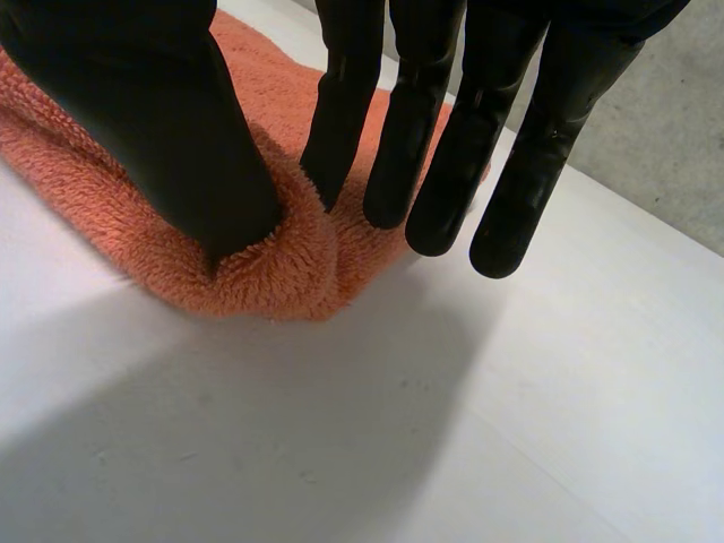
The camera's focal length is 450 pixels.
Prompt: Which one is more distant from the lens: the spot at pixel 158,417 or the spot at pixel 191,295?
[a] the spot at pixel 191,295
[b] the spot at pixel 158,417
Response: [a] the spot at pixel 191,295

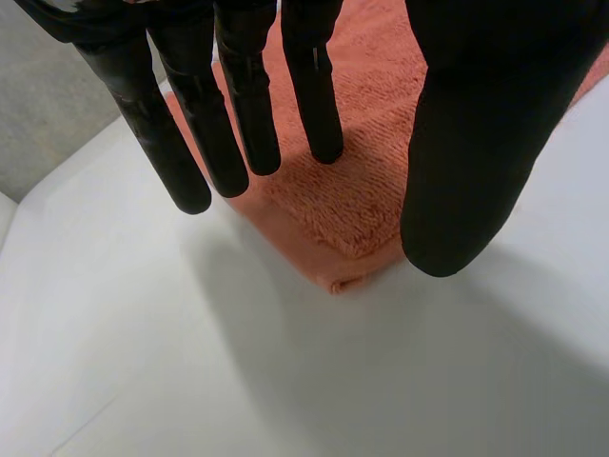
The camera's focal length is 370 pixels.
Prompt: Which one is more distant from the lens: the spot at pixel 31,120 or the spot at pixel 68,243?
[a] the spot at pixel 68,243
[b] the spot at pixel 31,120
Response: [b] the spot at pixel 31,120

